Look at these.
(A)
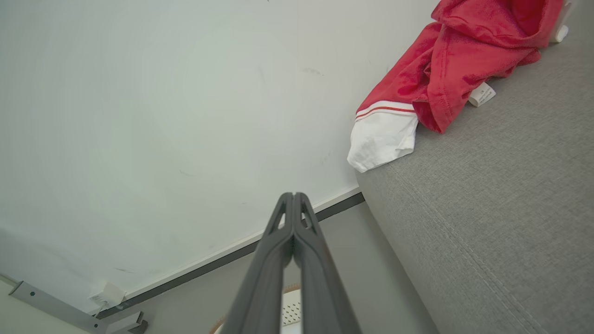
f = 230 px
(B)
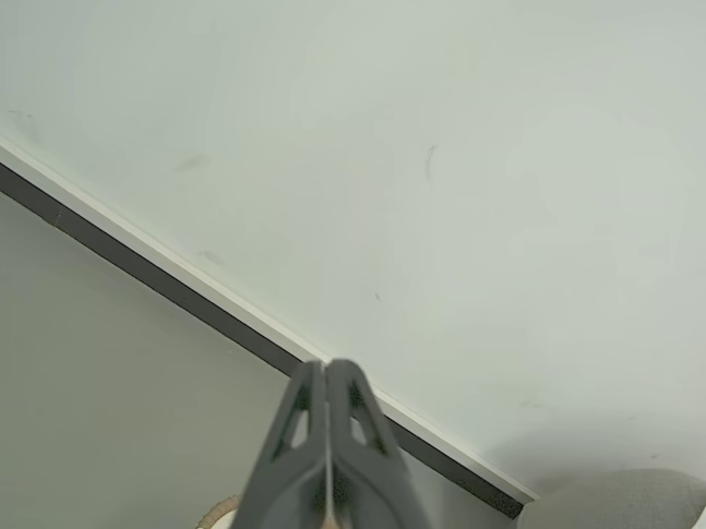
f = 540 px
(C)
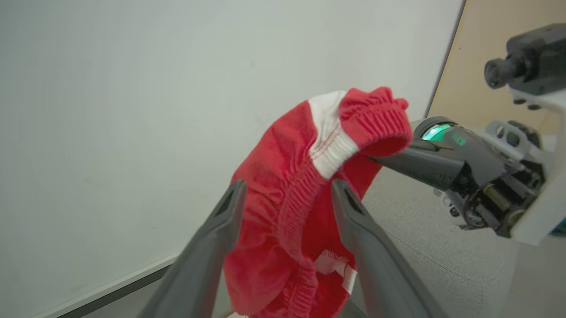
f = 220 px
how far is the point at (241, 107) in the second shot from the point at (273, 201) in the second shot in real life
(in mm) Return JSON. {"value_mm": 112}
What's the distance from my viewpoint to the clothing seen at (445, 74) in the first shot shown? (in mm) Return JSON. {"value_mm": 254}
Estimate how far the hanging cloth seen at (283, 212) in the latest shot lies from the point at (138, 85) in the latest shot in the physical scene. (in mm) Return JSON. {"value_mm": 489}
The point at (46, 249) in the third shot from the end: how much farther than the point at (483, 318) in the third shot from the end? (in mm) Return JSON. {"value_mm": 560}
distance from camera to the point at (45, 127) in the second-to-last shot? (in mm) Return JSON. {"value_mm": 630}
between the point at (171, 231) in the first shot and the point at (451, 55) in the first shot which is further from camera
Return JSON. {"value": "point at (171, 231) in the first shot"}
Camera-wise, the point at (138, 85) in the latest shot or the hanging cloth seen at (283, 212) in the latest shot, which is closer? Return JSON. {"value": "hanging cloth seen at (283, 212) in the latest shot"}
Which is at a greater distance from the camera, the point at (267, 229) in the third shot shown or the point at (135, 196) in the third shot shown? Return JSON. {"value": "point at (135, 196) in the third shot shown"}
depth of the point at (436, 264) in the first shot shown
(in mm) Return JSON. {"value_mm": 232}
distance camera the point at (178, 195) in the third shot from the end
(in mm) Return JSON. {"value_mm": 676}
